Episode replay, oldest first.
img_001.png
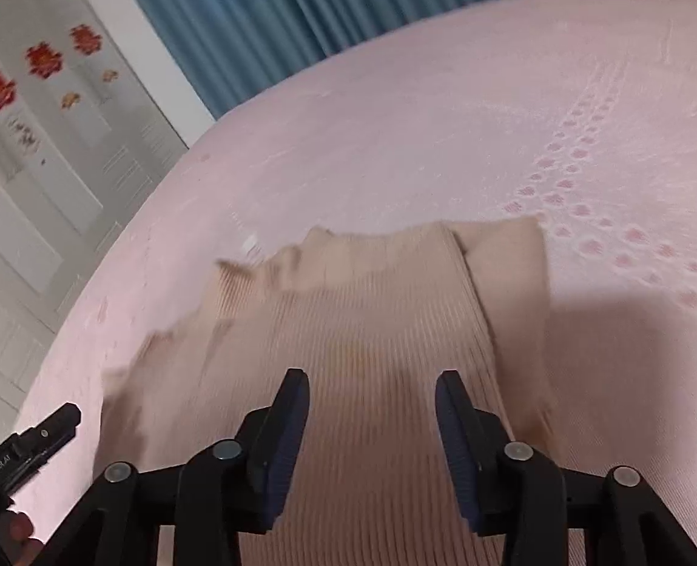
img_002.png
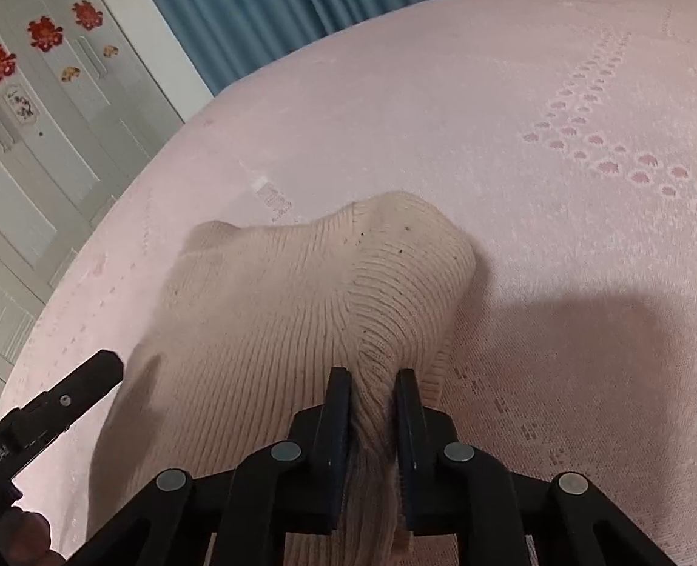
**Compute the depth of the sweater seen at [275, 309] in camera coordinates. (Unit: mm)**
166 millimetres

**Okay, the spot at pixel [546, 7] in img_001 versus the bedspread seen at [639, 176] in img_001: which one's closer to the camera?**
the bedspread seen at [639, 176] in img_001

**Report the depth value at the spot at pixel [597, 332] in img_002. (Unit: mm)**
145 millimetres

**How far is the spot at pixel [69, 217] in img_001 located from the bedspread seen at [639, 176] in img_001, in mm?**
2003 millimetres

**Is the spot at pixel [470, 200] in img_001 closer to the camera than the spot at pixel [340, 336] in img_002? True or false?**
false

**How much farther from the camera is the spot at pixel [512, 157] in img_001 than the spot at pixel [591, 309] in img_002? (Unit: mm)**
160 millimetres

